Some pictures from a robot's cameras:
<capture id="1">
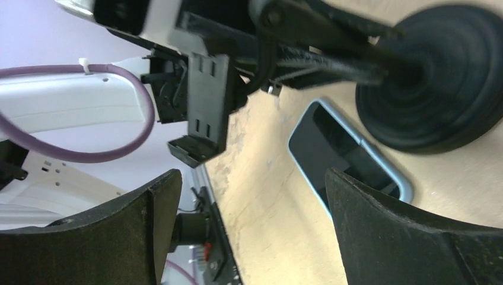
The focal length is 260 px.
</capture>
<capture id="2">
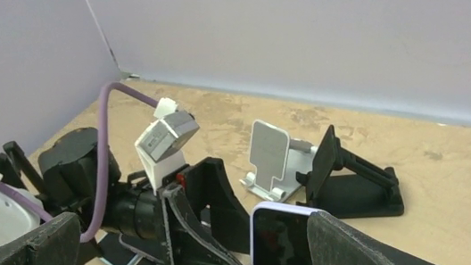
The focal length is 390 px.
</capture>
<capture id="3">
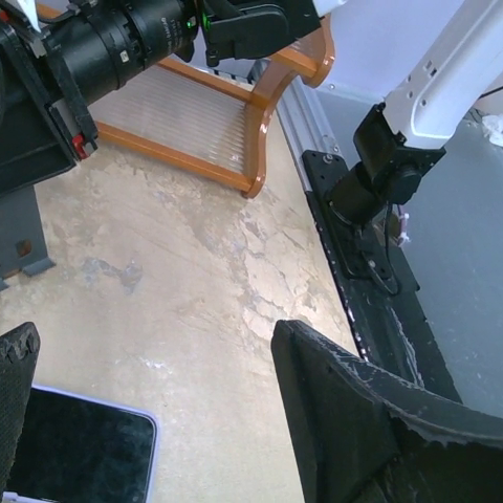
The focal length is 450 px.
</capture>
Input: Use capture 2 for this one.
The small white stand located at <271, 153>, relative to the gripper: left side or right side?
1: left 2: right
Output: 2
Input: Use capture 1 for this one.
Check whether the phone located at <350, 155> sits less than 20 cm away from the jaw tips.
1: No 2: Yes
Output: 2
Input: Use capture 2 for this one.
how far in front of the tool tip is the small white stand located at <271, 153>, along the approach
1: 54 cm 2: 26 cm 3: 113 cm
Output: 2
